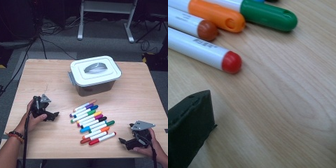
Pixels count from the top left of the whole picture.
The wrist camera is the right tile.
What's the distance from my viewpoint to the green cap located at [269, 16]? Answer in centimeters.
11.9 centimeters
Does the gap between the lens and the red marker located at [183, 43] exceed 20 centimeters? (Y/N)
N
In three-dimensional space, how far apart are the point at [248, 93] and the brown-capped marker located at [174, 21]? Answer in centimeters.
8.2 centimeters
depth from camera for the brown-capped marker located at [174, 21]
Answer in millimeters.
126 millimeters
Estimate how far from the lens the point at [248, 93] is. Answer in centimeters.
10.6 centimeters
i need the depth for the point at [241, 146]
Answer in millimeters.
91 millimeters
